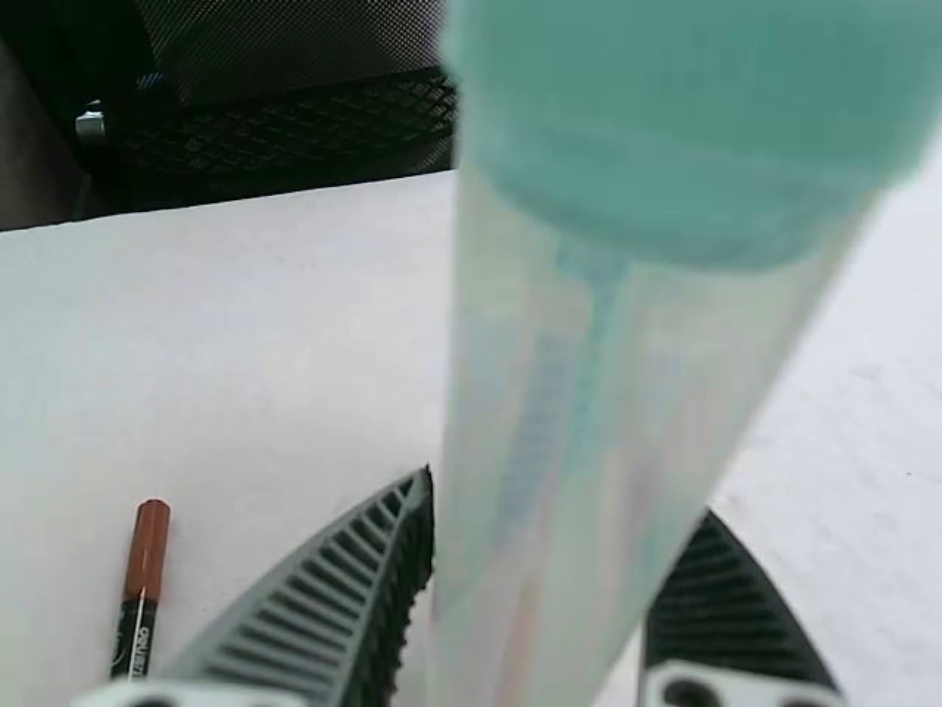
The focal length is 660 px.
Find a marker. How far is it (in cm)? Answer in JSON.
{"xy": [149, 544], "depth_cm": 22.8}
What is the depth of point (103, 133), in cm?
66.0
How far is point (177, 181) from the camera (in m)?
0.694
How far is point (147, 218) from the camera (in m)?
0.383
